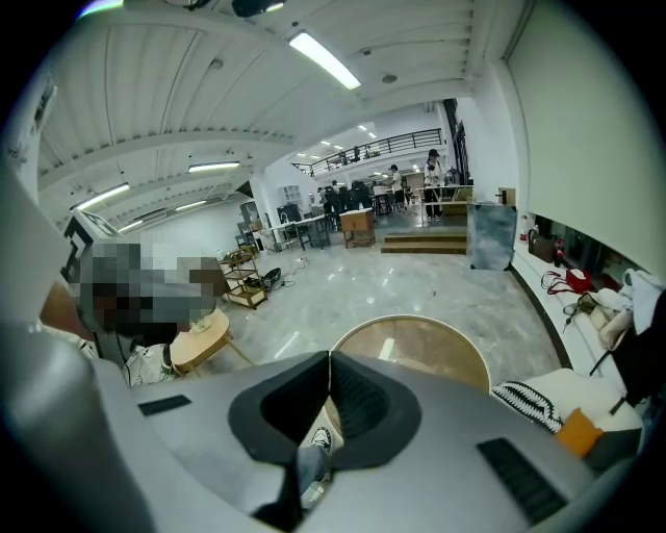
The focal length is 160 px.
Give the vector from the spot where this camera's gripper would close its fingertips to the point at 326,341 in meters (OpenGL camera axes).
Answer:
(-0.045, -0.509, -1.117)

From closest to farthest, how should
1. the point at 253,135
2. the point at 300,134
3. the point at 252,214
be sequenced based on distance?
the point at 253,135
the point at 300,134
the point at 252,214

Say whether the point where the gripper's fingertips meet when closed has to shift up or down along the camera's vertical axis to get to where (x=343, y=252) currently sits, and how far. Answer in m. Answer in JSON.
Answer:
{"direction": "up", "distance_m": 0.470}

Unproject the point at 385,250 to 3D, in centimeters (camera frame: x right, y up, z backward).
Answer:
(93.4, 39.8, -268.3)

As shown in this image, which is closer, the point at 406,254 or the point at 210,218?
the point at 406,254

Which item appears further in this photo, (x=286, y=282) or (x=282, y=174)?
(x=282, y=174)

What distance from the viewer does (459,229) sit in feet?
7.533

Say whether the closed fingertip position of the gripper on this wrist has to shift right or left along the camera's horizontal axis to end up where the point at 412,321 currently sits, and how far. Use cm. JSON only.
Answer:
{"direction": "right", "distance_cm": 38.1}

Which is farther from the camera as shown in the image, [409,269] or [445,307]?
[409,269]

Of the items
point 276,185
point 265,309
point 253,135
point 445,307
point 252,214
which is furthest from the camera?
point 252,214

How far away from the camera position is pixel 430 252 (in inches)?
89.42

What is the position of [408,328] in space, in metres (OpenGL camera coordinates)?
(0.359, -0.263, -0.683)

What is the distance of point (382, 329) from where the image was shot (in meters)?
0.715

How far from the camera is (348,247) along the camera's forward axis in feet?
11.309

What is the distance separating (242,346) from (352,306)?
1.159 m

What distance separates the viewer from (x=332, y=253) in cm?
332.3

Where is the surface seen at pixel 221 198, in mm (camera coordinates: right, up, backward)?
(-4113, 2759, -4793)

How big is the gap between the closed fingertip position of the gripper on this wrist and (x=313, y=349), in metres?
1.217

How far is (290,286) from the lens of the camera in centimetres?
229.3

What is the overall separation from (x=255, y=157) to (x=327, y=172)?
2.355 metres

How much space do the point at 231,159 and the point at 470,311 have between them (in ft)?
17.134

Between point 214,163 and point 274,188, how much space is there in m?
2.203

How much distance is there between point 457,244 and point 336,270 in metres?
2.028

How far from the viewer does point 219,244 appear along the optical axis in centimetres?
495.6

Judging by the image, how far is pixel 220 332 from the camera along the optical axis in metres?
0.869

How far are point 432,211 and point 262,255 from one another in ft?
15.948

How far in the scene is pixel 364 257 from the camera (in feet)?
8.886
